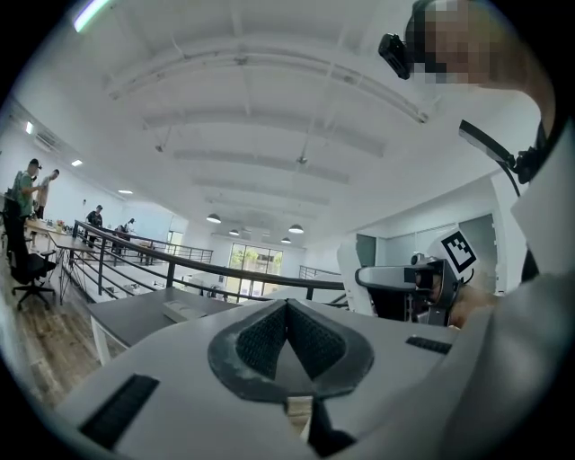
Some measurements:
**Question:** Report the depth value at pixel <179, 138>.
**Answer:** 270.3 centimeters.

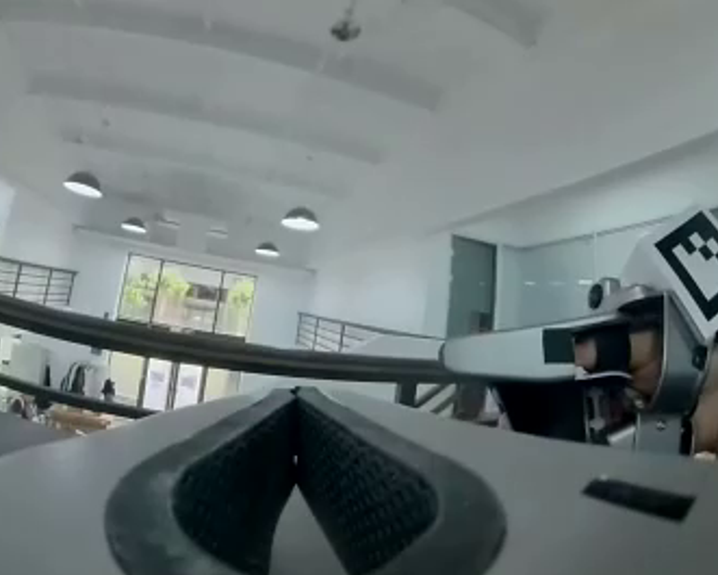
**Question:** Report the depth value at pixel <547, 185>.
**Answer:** 254.0 centimeters.

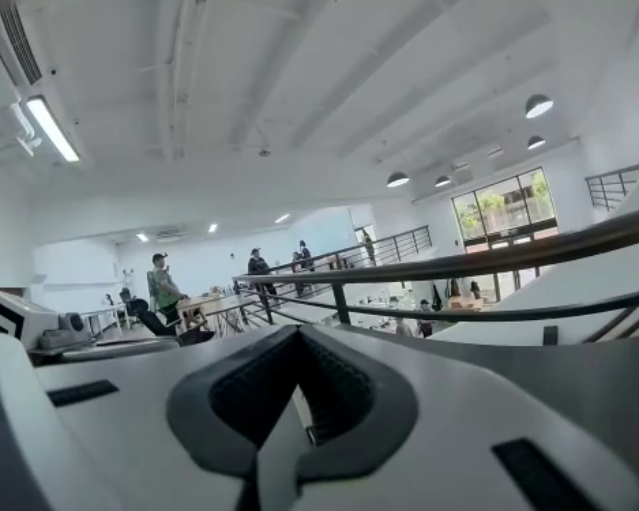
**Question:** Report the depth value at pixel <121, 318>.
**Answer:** 452.7 centimeters.

